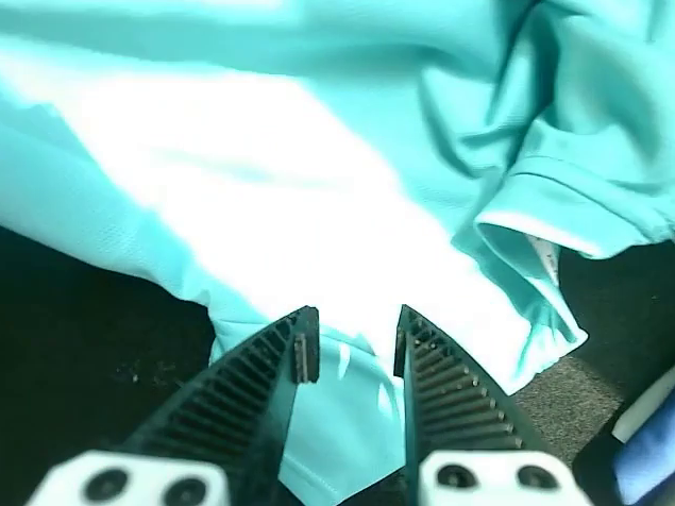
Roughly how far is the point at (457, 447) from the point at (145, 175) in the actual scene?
~0.19 meters
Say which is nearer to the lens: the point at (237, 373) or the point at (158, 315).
the point at (237, 373)
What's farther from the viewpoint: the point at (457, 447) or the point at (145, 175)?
the point at (145, 175)
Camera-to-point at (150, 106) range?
~0.21 meters
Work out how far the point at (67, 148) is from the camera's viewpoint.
~0.21 meters
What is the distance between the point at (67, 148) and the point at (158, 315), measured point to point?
~0.09 meters
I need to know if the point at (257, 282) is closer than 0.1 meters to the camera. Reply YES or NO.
NO
